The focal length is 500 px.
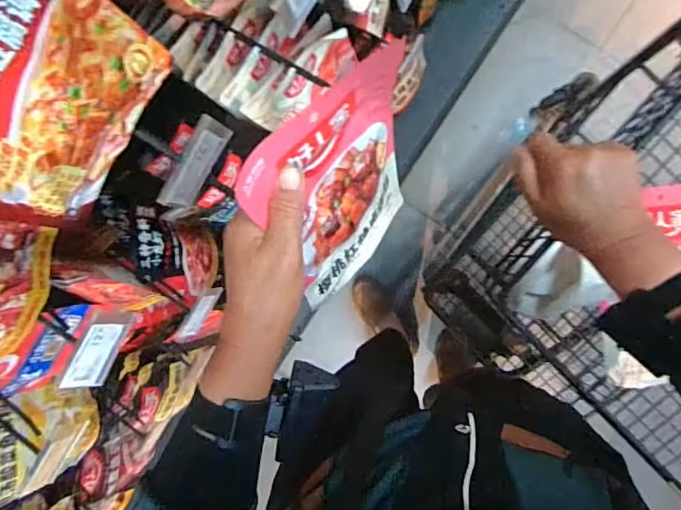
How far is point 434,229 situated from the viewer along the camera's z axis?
1333mm

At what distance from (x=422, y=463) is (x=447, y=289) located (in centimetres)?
82.4

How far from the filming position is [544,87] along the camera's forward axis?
1.276 metres

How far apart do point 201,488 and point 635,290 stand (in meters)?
0.364

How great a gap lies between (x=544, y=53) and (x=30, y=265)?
4.110ft

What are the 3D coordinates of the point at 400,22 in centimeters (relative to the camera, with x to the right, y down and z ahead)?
(11.4, -44.0, 94.2)

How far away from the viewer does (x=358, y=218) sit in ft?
1.510

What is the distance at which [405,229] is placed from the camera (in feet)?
4.366

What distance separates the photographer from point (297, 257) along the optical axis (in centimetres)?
34.2

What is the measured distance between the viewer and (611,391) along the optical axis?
617mm

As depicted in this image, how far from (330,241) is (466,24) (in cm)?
92.5

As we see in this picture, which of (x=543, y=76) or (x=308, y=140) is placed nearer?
(x=308, y=140)

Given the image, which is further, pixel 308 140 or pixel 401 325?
pixel 401 325

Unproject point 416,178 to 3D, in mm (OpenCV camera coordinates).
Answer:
(202, -202, 1323)

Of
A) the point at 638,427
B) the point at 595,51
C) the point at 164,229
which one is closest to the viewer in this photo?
the point at 638,427

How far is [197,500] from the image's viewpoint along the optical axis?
1.124 feet

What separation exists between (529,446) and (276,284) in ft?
0.827

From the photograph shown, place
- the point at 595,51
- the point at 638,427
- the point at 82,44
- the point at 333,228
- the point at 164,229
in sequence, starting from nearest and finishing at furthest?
the point at 82,44
the point at 333,228
the point at 638,427
the point at 164,229
the point at 595,51

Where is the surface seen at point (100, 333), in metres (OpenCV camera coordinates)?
(-0.211, 0.069, 0.437)

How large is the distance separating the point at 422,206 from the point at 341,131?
3.188ft

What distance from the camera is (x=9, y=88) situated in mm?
290

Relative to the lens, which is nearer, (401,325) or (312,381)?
(312,381)

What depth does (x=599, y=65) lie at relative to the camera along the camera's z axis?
123.8 centimetres
